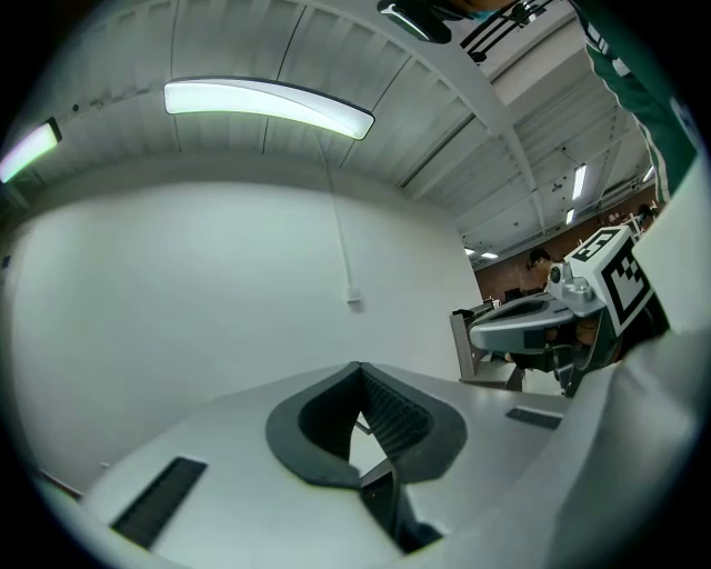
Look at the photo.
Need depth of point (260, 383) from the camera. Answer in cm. About 65.6 cm
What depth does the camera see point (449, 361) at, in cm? About 130.2 cm
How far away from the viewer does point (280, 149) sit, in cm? About 111.8 cm
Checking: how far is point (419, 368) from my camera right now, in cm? About 112.2 cm
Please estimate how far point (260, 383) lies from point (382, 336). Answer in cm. About 75.6 cm
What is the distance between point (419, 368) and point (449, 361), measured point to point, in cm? About 40.3 cm
